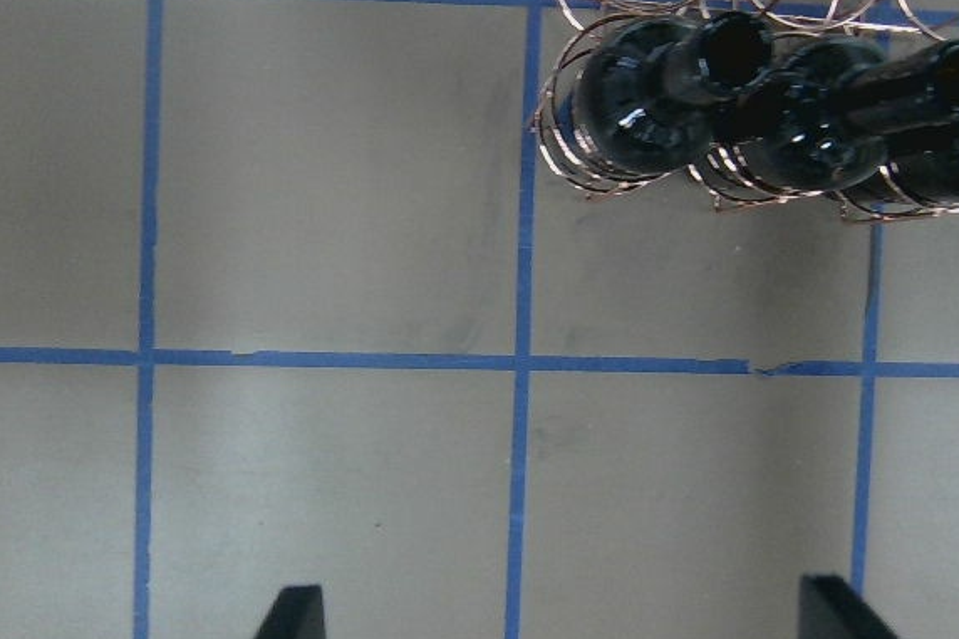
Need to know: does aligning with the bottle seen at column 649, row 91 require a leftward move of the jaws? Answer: no
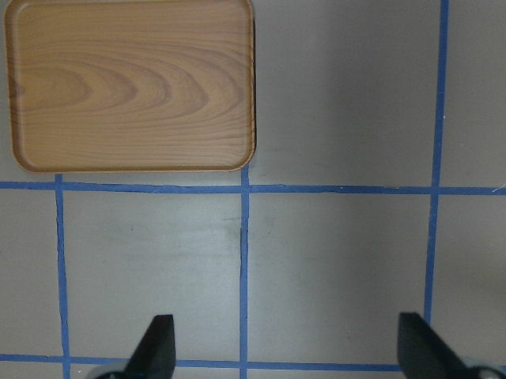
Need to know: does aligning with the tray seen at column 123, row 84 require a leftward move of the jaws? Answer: yes
